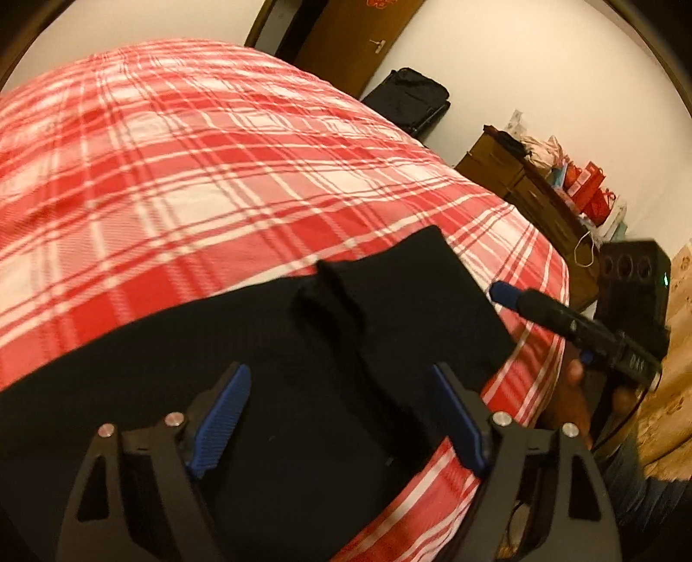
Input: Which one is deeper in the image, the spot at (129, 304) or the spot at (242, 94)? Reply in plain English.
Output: The spot at (242, 94) is further away.
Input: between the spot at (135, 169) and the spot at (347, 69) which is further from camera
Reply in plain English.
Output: the spot at (347, 69)
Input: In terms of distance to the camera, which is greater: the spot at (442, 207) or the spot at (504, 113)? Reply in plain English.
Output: I think the spot at (504, 113).
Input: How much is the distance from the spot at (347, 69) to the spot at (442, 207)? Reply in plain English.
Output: It's about 2462 millimetres.
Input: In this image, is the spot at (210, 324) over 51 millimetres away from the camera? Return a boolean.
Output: True
